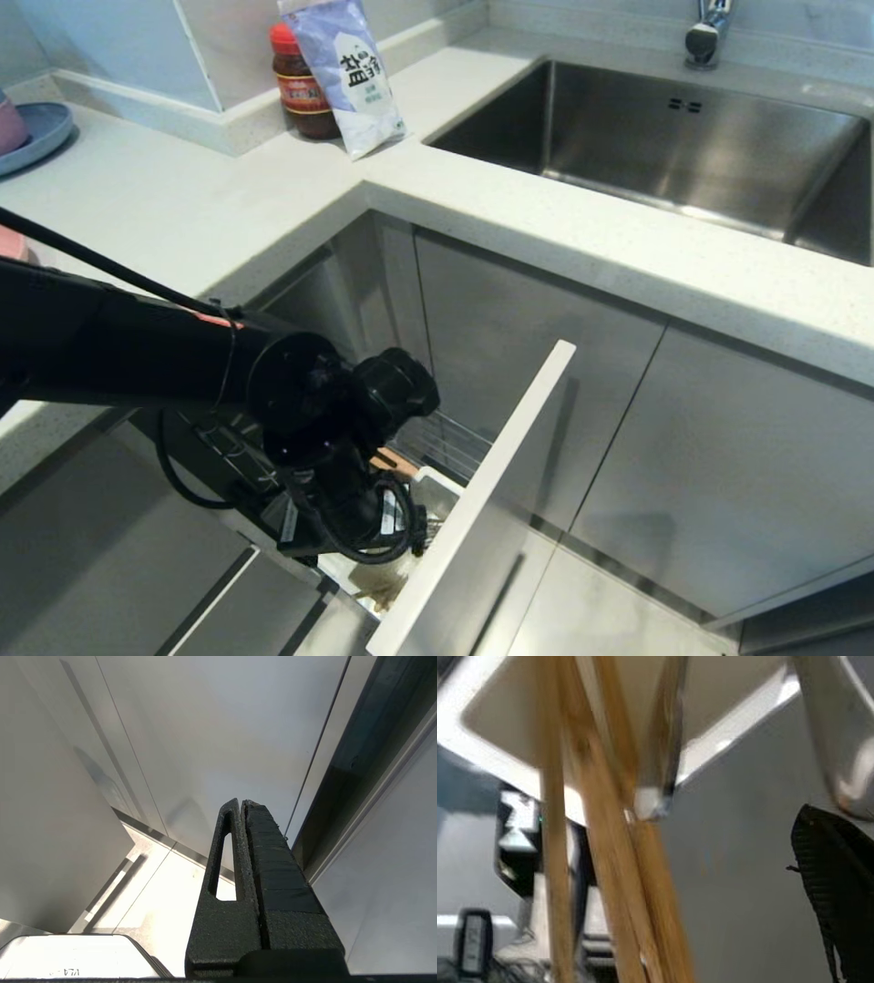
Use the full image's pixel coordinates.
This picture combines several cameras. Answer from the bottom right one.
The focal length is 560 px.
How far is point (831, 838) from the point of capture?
0.114 meters

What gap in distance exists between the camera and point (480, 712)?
165 mm

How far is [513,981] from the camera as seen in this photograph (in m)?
1.358

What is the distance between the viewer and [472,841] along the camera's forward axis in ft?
2.188

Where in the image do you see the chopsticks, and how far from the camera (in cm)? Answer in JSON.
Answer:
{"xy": [617, 889], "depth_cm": 16.5}

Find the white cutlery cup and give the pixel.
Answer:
(501,708)

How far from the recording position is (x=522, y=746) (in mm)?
178

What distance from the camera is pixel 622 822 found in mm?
172

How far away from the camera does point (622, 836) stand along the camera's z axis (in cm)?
17.0
